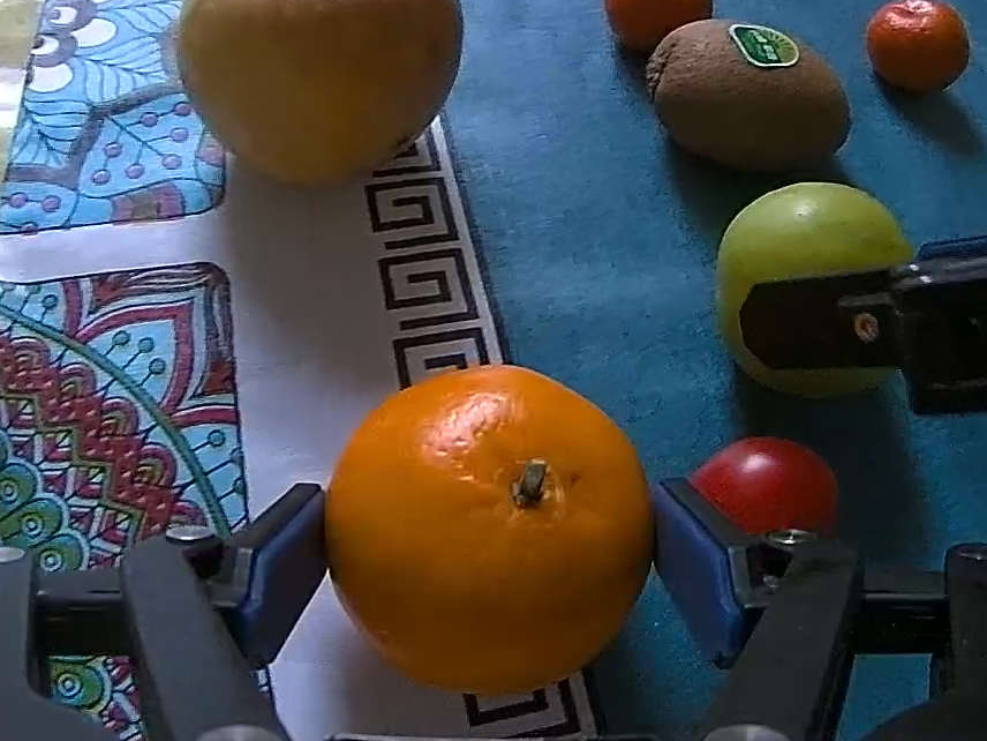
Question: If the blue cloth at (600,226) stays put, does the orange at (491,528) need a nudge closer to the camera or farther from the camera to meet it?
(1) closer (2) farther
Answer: 2

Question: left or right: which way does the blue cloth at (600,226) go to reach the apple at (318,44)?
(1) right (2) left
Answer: 2

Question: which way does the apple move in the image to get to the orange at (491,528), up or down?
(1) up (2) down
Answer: 2

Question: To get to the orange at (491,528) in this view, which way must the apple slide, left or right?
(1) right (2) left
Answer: 1

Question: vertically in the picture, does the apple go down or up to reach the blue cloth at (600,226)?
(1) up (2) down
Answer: 2

